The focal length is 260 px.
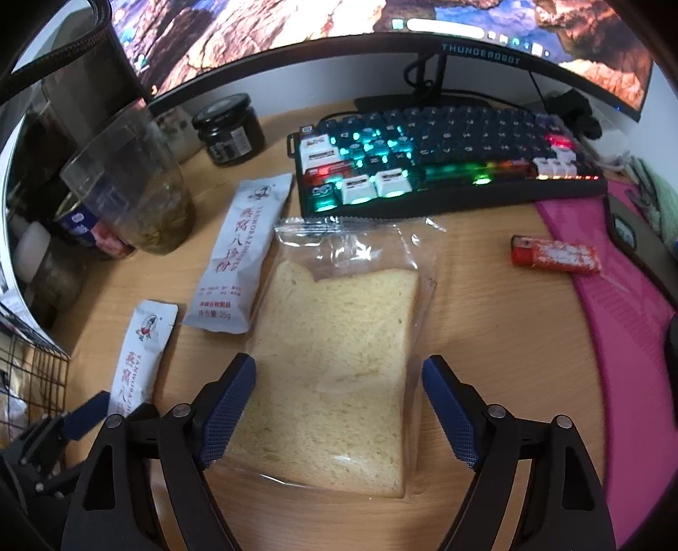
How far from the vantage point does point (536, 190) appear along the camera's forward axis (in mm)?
156

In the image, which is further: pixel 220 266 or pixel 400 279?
pixel 220 266

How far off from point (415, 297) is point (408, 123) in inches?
5.95

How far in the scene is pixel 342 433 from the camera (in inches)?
3.96

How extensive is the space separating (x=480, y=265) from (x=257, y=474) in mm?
181

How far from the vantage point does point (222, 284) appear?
15.5 cm

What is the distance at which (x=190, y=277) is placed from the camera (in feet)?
0.58

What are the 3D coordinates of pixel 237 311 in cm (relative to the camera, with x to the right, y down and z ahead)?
(-5.7, 1.5, 14.1)

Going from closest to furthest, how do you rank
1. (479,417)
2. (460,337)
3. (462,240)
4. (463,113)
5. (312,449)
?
(479,417) < (312,449) < (460,337) < (462,240) < (463,113)

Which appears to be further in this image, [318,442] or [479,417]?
[318,442]

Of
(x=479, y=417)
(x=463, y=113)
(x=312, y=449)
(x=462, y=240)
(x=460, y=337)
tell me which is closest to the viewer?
(x=479, y=417)

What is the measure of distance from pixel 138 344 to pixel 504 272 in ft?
0.85

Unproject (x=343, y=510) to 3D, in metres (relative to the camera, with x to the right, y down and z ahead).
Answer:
(0.003, 0.114, 0.096)

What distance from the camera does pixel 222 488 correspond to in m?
0.10

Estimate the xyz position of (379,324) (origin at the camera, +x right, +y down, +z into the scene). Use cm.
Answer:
(2.0, 1.9, 12.3)

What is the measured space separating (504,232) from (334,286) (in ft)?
0.42

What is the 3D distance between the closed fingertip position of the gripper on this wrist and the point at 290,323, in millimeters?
31

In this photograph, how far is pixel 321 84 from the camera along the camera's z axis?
0.27 meters

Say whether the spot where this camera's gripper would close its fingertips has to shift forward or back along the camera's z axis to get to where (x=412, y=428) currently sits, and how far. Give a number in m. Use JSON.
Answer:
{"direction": "back", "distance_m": 0.020}

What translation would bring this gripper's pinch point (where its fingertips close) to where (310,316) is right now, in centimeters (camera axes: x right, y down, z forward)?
(-1.5, -2.1, 0.3)

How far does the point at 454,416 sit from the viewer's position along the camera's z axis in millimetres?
76

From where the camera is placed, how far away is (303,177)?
0.18 meters

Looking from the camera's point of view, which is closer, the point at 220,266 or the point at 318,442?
the point at 318,442

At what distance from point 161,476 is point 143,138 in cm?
22.8

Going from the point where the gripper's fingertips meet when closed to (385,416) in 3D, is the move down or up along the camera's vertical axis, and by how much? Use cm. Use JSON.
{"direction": "down", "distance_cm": 2.0}

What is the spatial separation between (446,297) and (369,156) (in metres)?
0.11

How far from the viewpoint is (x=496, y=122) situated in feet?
0.56
